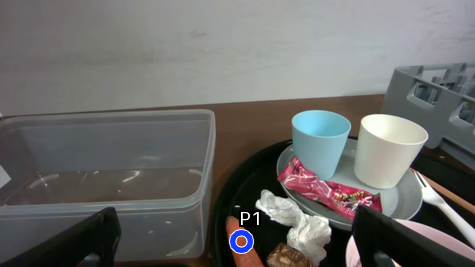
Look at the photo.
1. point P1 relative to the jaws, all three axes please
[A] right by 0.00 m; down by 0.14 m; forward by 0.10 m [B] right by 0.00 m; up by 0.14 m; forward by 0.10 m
A
